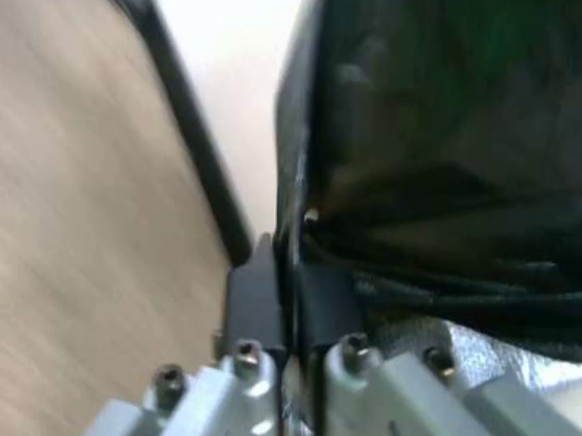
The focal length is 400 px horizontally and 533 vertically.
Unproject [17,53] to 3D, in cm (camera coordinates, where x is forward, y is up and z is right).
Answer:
(47.9, 16.1, -35.5)

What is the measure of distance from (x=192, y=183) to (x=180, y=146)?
0.069 metres

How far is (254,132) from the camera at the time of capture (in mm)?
678

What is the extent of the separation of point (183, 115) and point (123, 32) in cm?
16.2

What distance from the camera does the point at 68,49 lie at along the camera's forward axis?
56.8cm

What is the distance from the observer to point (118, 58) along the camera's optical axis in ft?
2.207

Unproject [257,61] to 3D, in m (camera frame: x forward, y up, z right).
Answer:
(0.680, 0.203, -0.059)

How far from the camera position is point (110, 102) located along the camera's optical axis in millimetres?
593

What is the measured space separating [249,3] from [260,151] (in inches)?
8.05

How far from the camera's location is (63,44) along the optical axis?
1.851 ft

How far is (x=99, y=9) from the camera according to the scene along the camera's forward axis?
27.22 inches

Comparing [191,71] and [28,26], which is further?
[191,71]

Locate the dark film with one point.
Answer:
[463, 168]

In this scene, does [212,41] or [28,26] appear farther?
[212,41]

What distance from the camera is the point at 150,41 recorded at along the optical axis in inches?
31.49

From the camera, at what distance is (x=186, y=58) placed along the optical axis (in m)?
0.783

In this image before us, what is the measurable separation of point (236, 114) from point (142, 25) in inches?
11.12
